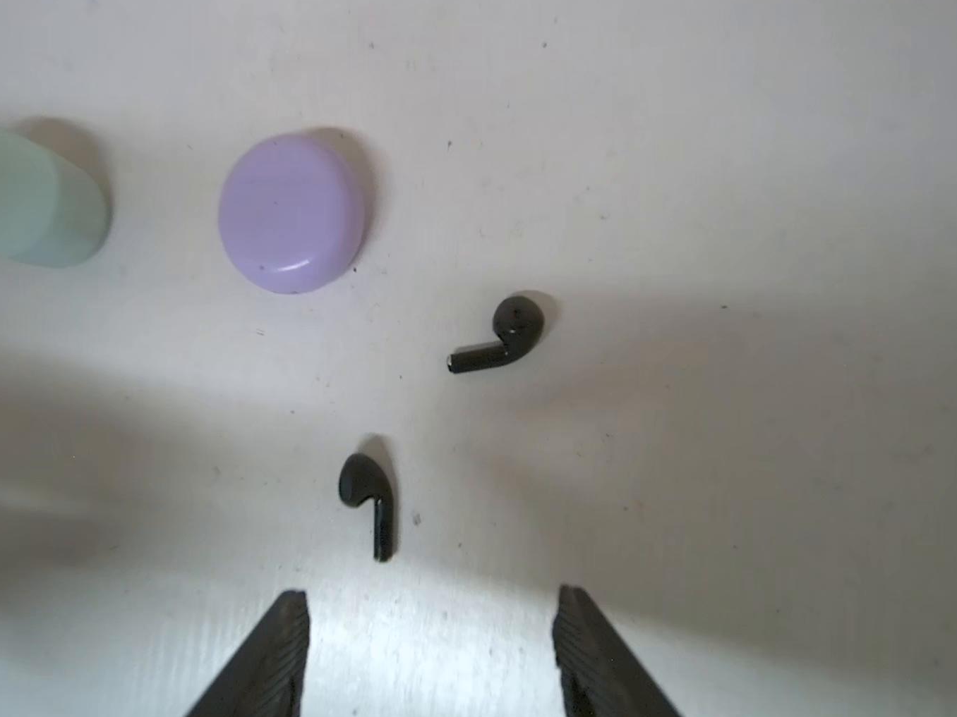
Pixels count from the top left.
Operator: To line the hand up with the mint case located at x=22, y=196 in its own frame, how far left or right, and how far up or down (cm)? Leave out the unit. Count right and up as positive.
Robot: (-14.1, 5.7)
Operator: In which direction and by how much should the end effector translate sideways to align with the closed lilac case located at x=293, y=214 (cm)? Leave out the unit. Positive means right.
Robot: -4.1
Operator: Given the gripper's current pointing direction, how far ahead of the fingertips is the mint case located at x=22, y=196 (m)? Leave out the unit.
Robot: 0.110
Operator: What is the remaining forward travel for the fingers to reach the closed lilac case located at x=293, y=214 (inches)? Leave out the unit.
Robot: 3.6
